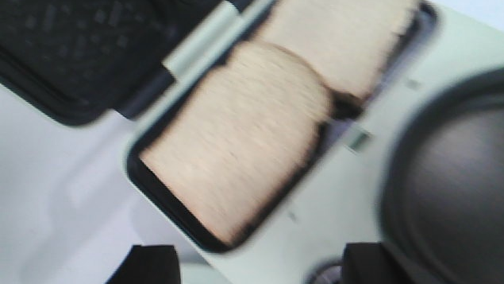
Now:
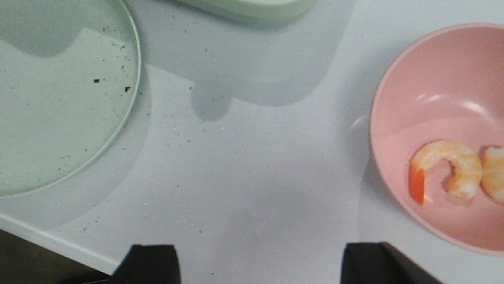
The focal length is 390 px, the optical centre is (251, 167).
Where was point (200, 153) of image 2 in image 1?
out of view
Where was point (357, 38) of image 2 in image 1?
out of view
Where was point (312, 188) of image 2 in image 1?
out of view
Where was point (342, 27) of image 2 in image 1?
out of view
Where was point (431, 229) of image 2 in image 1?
out of view
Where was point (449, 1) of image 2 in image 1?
out of view
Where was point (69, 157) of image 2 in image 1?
out of view
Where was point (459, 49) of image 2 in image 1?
out of view
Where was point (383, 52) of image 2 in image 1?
out of view
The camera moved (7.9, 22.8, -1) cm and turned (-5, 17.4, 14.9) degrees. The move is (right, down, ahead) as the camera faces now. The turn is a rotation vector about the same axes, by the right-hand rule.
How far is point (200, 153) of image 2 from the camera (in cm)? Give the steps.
Match in image 1: out of view, so can't triangulate
Depth by eye ≈ 28.7 cm
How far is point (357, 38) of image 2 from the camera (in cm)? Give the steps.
Match in image 1: out of view, so can't triangulate
Depth by eye ≈ 30.1 cm
